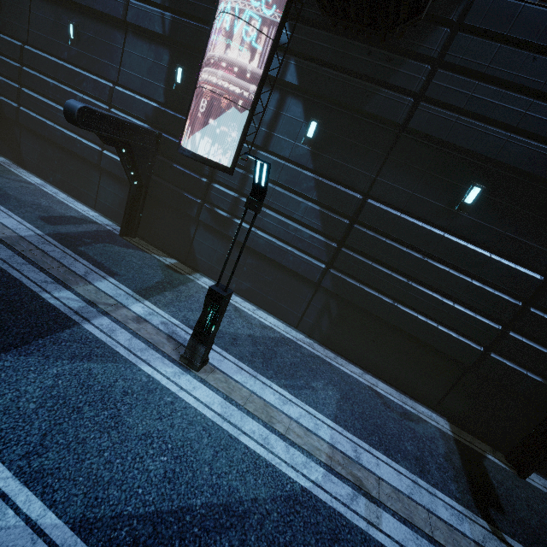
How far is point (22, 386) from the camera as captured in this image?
5.38m

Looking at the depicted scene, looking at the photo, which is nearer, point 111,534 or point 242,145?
point 111,534

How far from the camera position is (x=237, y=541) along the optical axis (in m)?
4.59

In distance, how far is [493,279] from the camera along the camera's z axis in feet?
28.6

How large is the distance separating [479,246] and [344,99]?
6.61m

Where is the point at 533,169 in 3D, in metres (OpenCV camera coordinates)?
(7.46, -2.98, 7.84)

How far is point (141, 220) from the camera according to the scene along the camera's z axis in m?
13.3

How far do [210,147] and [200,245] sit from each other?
13.6 ft

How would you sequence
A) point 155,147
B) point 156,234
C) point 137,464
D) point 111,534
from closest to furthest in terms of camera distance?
point 111,534
point 137,464
point 155,147
point 156,234

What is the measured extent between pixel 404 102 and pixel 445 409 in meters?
10.9

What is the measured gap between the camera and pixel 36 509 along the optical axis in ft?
13.1

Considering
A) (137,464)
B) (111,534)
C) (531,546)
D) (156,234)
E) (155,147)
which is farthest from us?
(156,234)

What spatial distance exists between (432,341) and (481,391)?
2.47 meters

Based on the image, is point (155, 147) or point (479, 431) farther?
point (155, 147)

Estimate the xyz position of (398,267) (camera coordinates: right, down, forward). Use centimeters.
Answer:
(440, -20, 961)

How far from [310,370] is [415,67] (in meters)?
10.2

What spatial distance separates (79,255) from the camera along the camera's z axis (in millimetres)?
10125

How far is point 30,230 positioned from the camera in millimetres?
10250

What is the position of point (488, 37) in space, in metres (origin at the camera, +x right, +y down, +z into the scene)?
(6.05, -6.65, 7.70)

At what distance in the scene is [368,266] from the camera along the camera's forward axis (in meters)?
9.94

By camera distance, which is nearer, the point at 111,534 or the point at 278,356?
the point at 111,534

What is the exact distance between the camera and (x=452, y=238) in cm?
889

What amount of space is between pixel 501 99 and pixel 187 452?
12.1 meters
